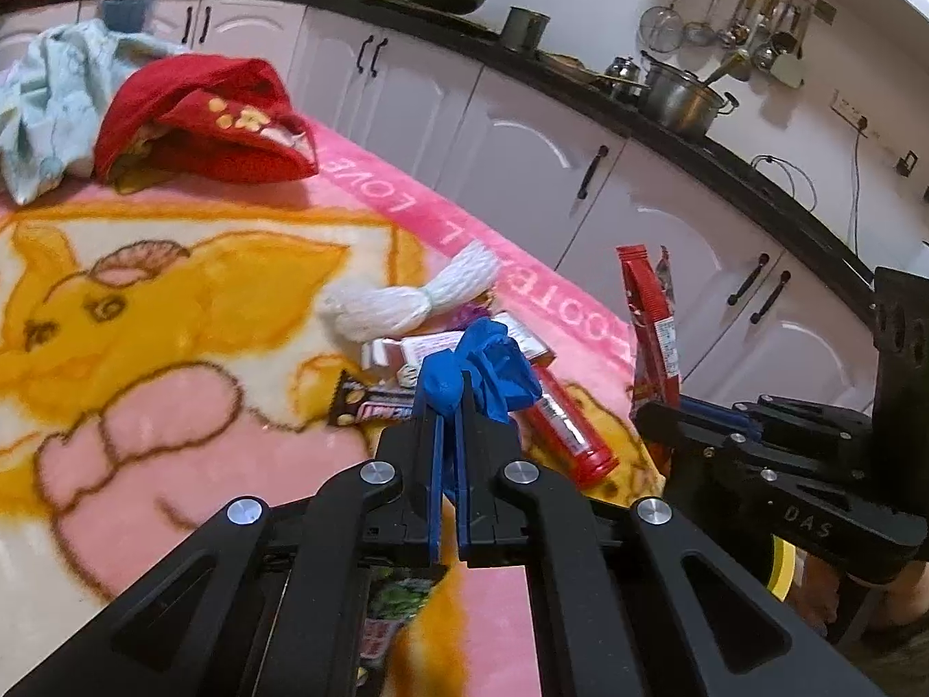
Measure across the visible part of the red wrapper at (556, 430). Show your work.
Physical size ≈ 3.2 cm
Edges: (542, 442), (582, 412)
Size in the image = √((582 - 542)² + (442 - 412)²) = 50 px
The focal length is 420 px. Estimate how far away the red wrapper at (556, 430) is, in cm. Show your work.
Distance from the camera = focal length × physical size / size in the image = 420 × 3.2 / 50 = 26.9 cm
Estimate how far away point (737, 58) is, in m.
0.673
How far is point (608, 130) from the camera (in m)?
0.778
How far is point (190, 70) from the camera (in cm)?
30.1
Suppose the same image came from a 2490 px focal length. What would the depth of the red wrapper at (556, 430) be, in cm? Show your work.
Distance from the camera = focal length × physical size / size in the image = 2490 × 3.2 / 50 = 159.4 cm
